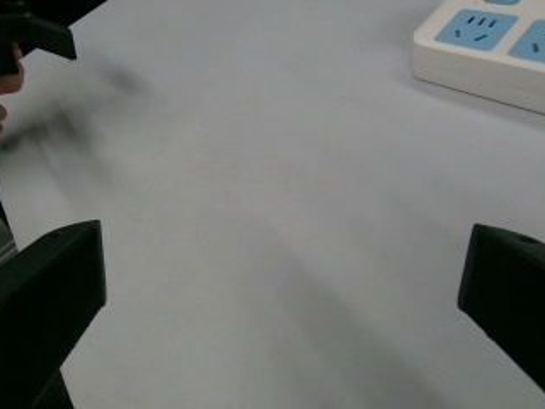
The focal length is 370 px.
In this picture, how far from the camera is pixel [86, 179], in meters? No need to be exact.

0.30 m

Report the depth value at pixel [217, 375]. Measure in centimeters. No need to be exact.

19 cm

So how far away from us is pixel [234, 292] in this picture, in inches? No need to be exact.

8 in

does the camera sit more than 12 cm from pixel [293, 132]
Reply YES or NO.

YES

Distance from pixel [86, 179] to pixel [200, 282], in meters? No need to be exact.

0.15 m

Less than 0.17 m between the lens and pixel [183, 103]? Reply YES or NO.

NO

